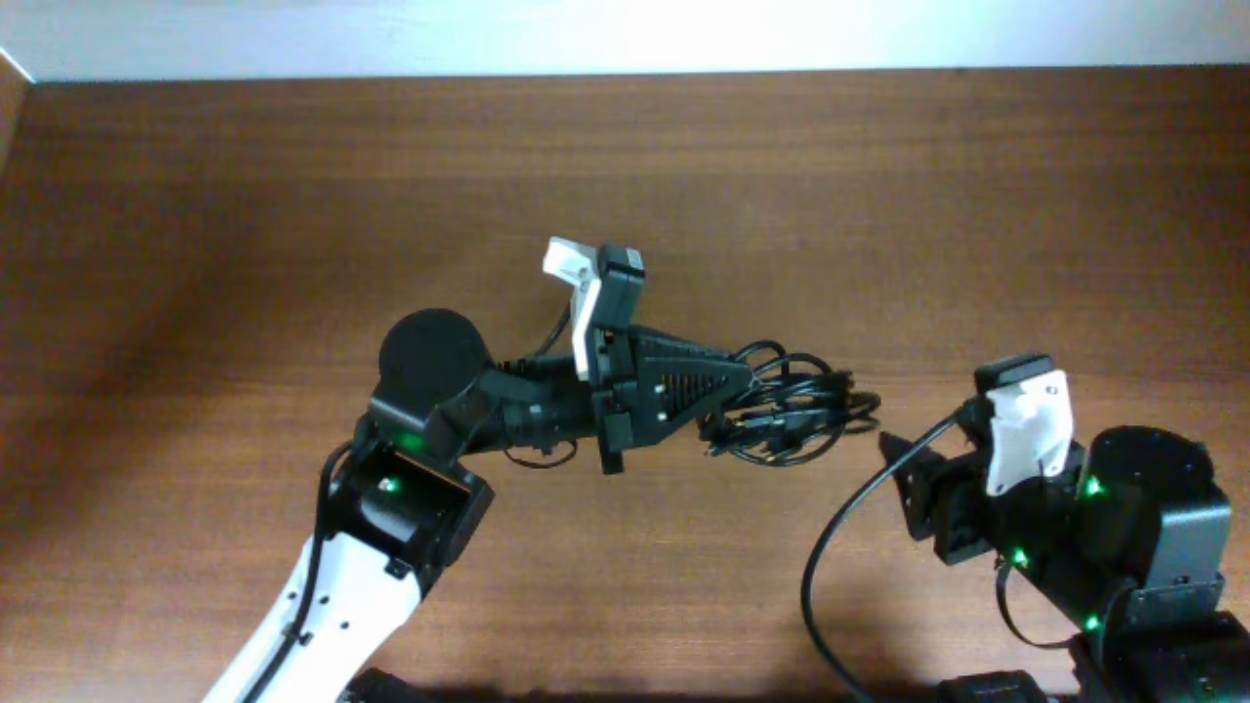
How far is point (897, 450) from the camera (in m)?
0.626
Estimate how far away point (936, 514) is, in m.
0.588
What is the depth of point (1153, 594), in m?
0.454
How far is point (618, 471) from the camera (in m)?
0.539
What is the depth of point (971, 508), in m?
0.564
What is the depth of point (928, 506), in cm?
58.1
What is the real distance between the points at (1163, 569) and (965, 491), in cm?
12.5
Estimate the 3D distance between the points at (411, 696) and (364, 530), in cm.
26.2
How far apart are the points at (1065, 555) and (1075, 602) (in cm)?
2.6
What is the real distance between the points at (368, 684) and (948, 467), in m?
0.465
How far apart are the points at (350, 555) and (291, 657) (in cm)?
6.0
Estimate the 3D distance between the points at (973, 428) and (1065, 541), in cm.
14.7
